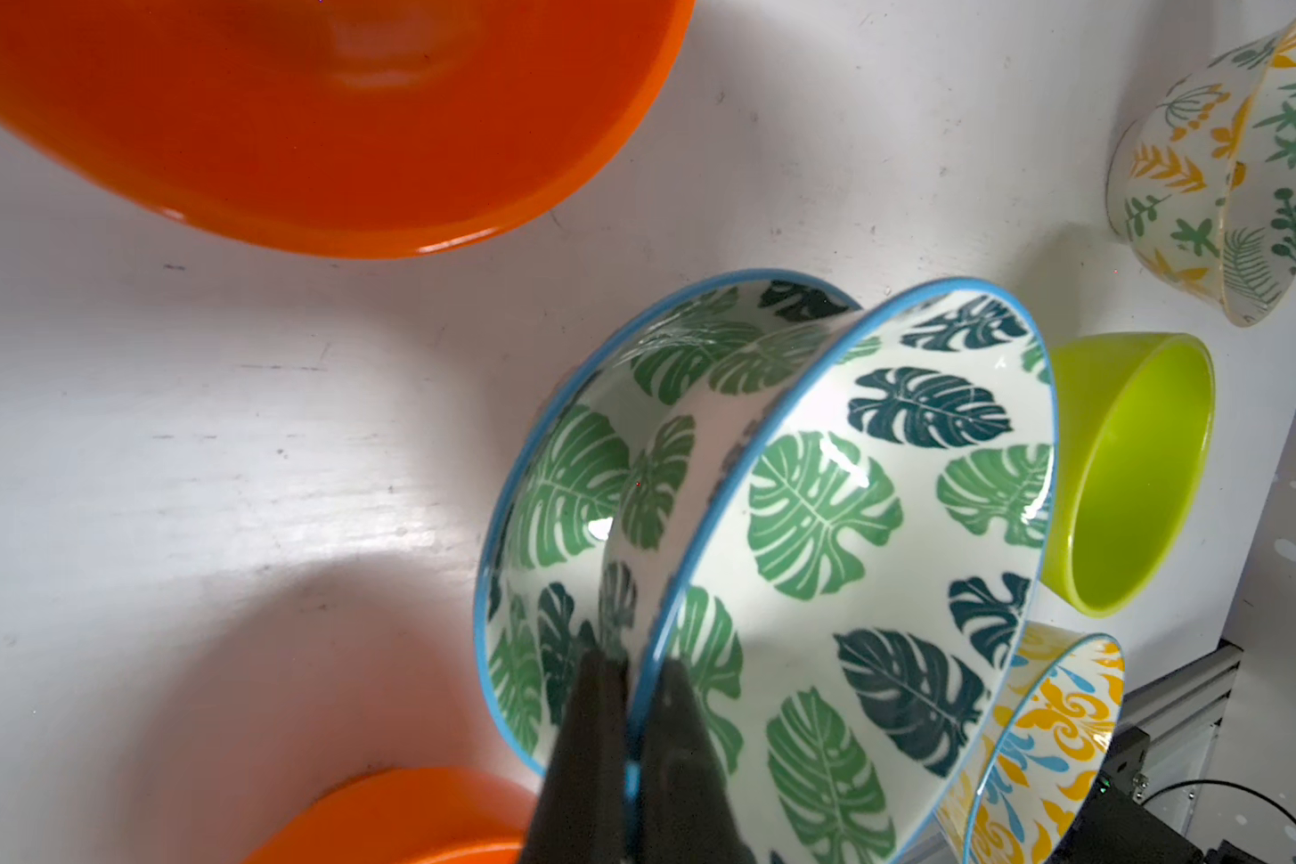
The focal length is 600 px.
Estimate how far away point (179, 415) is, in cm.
12.7
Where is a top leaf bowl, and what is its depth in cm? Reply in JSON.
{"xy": [828, 539], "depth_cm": 16.3}
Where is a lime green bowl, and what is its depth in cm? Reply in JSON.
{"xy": [1102, 550], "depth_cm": 27.3}
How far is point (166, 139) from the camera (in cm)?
8.1
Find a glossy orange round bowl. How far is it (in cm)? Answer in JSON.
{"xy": [341, 34], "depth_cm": 11.7}
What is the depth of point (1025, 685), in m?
0.24
